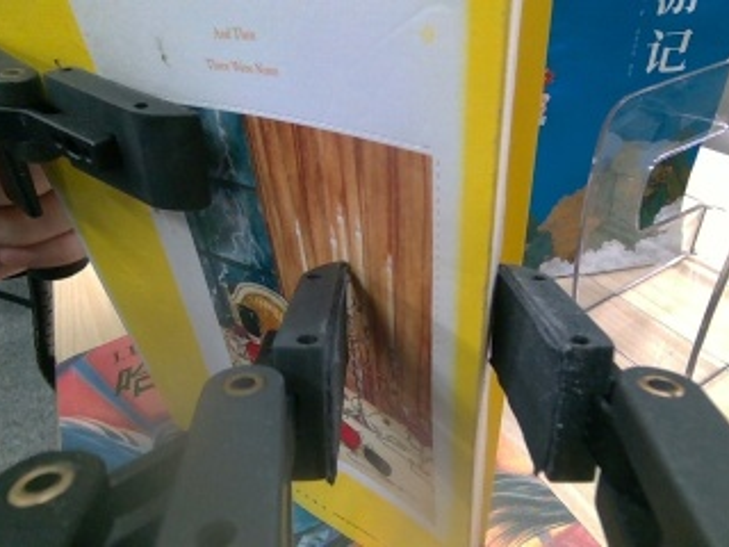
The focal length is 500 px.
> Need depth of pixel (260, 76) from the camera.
~0.102 m
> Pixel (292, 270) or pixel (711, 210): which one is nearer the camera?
Pixel (292, 270)
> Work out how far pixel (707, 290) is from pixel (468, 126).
~0.341 m
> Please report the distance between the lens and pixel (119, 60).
~0.122 m
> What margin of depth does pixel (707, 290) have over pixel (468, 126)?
~0.258 m
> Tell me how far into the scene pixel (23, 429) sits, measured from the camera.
~1.209 m
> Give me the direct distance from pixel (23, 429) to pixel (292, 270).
~1.396 m
